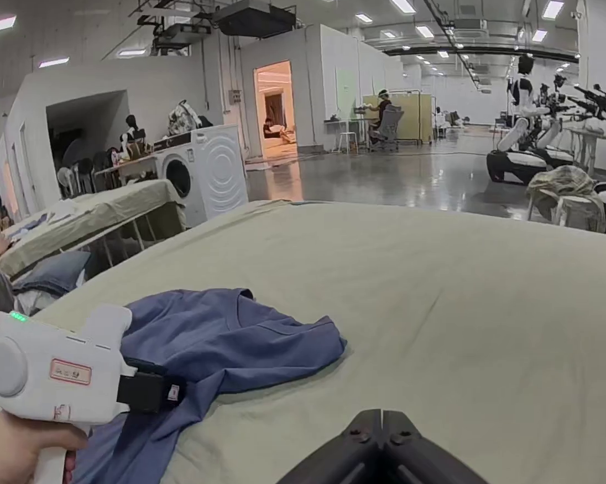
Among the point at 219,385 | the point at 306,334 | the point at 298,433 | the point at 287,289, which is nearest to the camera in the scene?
the point at 298,433

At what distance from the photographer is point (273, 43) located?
6.912m

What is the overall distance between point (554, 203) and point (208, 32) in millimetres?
8124

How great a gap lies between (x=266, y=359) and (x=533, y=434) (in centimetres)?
30.4

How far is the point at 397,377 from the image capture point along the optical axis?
12.39 inches

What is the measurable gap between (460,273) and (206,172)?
8.000 ft

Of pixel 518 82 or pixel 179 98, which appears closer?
pixel 518 82

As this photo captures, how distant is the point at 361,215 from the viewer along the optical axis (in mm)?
908

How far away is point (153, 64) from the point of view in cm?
618.8

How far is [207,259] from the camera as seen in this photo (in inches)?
29.58

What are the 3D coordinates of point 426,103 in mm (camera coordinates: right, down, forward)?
(2692, -3354, 6598)

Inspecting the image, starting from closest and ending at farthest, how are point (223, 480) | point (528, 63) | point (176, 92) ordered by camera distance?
point (223, 480) < point (528, 63) < point (176, 92)

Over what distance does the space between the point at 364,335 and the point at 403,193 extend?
10.074 ft

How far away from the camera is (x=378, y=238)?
714 millimetres

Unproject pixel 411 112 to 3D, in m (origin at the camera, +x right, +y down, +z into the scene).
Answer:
(2.407, -3.145, 6.811)

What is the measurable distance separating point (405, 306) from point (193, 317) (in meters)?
0.328

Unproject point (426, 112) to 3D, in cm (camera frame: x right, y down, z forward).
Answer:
(272.4, -313.2, 665.3)

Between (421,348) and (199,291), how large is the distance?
0.429 metres

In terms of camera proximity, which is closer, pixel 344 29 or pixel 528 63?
pixel 528 63

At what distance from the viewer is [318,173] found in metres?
4.969

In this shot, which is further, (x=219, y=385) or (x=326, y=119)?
(x=326, y=119)

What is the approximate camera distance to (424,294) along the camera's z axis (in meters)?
0.463

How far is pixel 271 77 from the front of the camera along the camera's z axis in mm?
7524
